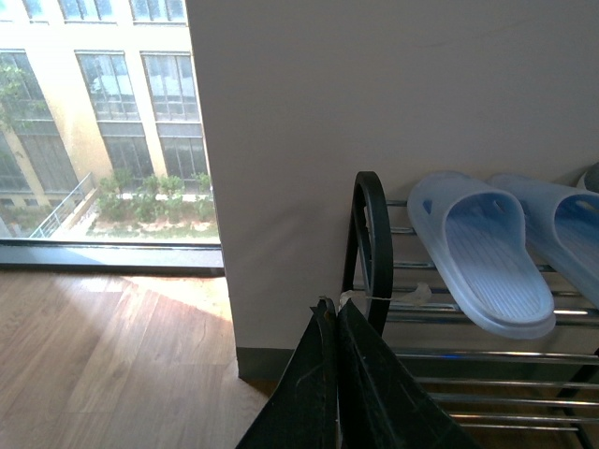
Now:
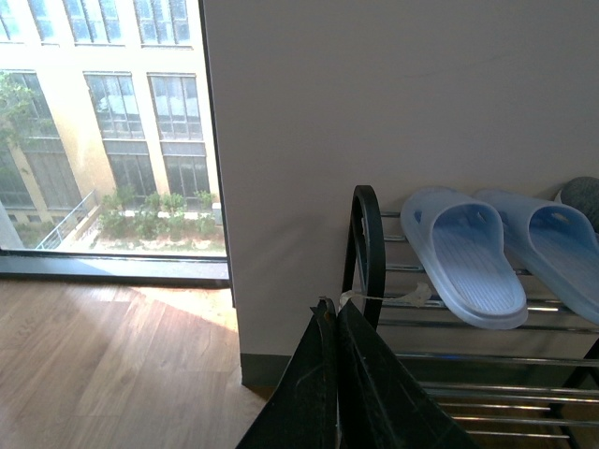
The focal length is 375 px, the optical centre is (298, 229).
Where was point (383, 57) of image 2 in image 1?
[391, 27]
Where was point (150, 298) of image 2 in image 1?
[142, 288]
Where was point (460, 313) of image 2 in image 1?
[479, 320]
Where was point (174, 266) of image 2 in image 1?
[167, 254]
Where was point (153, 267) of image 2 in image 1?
[146, 257]
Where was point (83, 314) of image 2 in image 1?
[73, 306]
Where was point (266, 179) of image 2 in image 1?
[260, 165]
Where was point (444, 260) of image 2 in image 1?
[457, 256]
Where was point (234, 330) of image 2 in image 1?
[230, 321]
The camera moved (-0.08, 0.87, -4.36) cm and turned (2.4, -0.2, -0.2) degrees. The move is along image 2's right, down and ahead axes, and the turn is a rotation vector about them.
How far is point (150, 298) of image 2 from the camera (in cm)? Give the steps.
Same point in image 1: (142, 288)
Lens distortion: small
Corrected for the turn = (142, 288) rotated by (-2.4, 0.2, 0.2) degrees = (142, 304)
Shift in x = 142 - 150 = -8 px, too small to triangulate
Depth ~ 108.1 cm
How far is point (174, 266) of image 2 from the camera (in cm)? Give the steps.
Same point in image 1: (167, 254)
Lens distortion: small
Corrected for the turn = (167, 254) rotated by (-2.4, 0.2, 0.2) degrees = (168, 269)
Shift in x = 168 - 174 = -6 px, too small to triangulate
Depth ~ 114.7 cm
